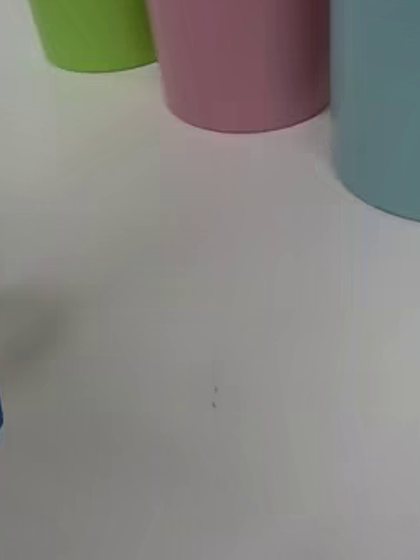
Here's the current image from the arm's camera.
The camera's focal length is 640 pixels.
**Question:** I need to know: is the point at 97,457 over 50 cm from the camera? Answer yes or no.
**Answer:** no

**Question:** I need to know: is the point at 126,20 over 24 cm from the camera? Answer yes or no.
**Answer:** yes

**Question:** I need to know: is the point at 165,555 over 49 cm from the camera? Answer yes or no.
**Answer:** no

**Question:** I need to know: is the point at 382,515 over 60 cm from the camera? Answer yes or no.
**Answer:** no

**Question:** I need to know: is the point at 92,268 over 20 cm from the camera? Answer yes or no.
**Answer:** yes

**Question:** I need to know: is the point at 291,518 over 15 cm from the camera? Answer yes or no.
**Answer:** yes

